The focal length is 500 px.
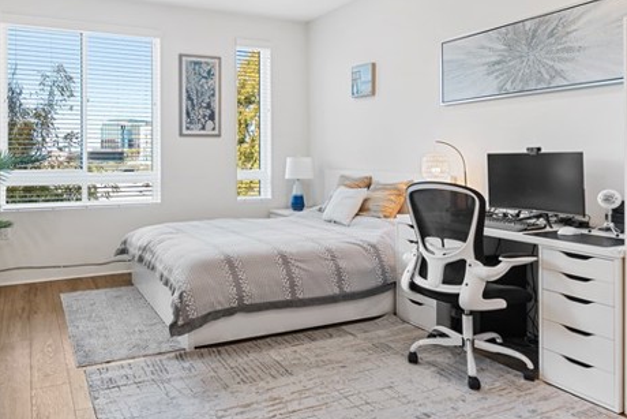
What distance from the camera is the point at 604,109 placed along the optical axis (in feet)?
9.98

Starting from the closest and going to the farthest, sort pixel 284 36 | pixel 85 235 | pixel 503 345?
pixel 503 345
pixel 85 235
pixel 284 36

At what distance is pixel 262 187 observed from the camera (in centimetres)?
569

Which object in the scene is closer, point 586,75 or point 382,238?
point 586,75

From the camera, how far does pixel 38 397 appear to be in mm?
2377

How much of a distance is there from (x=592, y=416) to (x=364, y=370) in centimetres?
101

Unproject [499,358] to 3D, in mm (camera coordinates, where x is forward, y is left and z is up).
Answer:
(3209, -1019, -821)

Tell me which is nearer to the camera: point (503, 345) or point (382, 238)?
point (503, 345)

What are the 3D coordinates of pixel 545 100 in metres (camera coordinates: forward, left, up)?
(3.35, -1.41, 0.72)

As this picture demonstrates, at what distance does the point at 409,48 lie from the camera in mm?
4376

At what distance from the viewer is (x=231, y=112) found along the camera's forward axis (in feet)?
17.4

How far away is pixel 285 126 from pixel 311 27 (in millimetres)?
1194

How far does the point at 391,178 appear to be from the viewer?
4673mm

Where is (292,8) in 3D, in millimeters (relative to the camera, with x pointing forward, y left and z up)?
(5169, 267, 2178)

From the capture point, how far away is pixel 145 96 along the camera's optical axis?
4.83 metres

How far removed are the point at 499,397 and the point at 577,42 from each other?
204 cm

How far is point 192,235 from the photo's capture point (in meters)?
3.71

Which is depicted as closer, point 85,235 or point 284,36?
point 85,235

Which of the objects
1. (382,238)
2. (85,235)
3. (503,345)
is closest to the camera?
(503,345)

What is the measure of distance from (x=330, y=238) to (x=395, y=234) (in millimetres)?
515

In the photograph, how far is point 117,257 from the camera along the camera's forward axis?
422 centimetres

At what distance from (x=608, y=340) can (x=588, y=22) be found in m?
1.75

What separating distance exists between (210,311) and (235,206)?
2.61 meters
